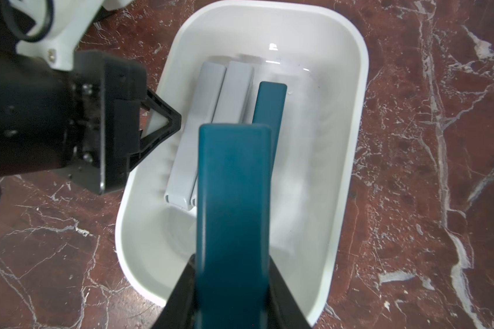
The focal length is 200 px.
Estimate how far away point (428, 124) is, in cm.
21.0
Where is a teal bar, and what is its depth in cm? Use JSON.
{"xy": [221, 300], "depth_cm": 7.0}
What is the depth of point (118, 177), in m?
0.104
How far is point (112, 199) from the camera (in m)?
0.232
